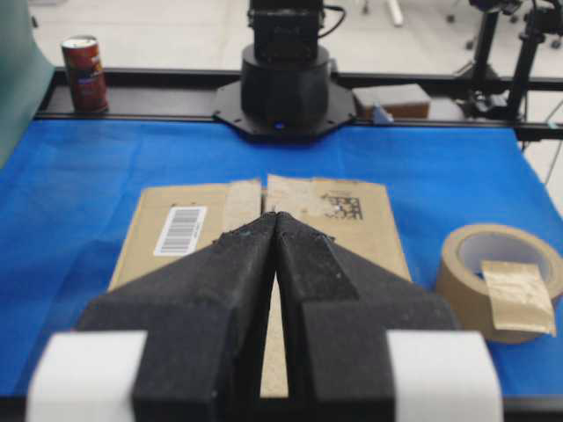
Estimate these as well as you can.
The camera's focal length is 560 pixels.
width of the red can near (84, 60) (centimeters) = 4.7
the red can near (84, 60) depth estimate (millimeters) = 746
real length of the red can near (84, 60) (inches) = 4.1
